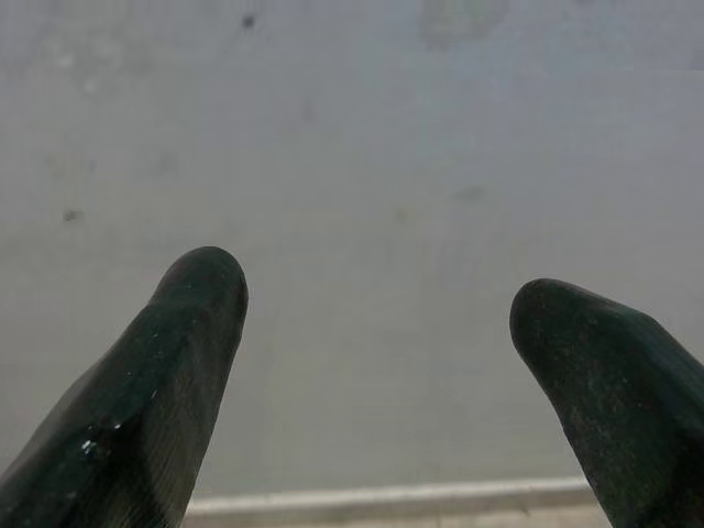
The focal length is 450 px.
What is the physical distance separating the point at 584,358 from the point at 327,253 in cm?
42.5

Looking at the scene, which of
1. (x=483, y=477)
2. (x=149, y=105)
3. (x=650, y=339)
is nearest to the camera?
(x=650, y=339)

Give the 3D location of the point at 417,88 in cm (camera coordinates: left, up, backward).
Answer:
(-5.7, 15.9, -40.5)

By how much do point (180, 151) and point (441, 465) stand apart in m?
0.667

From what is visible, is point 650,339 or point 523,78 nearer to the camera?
point 650,339

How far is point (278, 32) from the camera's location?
1.199 ft

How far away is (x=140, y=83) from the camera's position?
1.227 feet

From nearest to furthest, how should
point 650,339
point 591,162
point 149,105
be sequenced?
point 650,339, point 149,105, point 591,162

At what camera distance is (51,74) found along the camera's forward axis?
0.363m

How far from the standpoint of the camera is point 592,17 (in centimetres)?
39.1

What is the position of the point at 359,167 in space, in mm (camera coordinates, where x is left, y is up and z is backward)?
(-5, 95, -442)

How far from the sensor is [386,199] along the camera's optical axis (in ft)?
1.531

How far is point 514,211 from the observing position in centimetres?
49.6

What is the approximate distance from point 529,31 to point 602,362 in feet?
1.323

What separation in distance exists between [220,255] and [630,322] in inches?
3.16

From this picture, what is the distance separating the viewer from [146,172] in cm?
41.8

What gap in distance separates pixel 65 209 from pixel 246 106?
206 mm

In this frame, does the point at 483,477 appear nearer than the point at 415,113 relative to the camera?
No

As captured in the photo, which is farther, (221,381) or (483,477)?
(483,477)

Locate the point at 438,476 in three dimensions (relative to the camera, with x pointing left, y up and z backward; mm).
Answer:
(-151, -383, -800)

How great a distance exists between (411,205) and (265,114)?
17.4 cm

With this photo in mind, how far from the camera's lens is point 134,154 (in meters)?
0.407

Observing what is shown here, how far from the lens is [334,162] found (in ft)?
1.430
